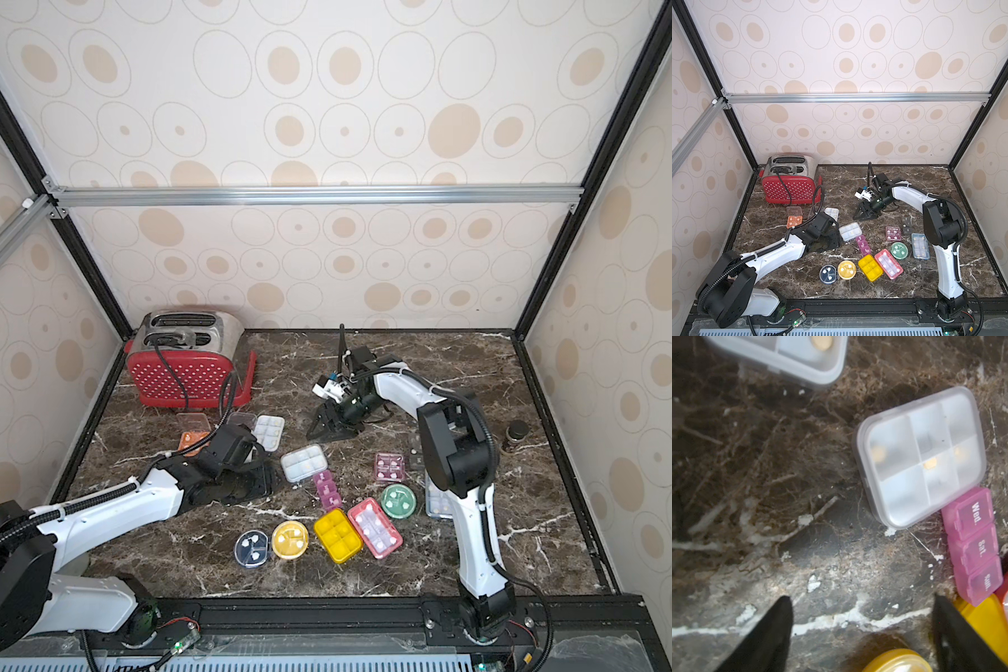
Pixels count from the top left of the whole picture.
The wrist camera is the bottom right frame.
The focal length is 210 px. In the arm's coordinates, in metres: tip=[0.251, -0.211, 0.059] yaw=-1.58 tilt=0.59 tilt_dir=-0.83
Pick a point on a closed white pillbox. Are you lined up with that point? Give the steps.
Closed white pillbox: pixel (921, 455)
Spot straight below the gripper: (827, 565)
Gap right in the picture ~ 0.056 m
Gap up in the picture ~ 0.067 m
Picture right, in the arm's axes = (cos(yaw), sin(yaw)) = (cos(-1.58), sin(-1.58)) = (-0.009, -1.000)
Picture up, in the arm's axes = (-sin(yaw), cos(yaw)) = (1.000, -0.009)
Move = gap right * picture right + gap up * picture up = 0.056 * (-0.009, -1.000) + 0.067 * (1.000, -0.009) = (0.066, -0.057) m
Target = tip + move = (0.251, -0.211) + (0.066, -0.057) = (0.317, -0.268) m
Distance to move = sqrt(0.066**2 + (-0.057)**2) = 0.087 m
Lined up (within 0.02 m)? 0.087 >= 0.02, so no
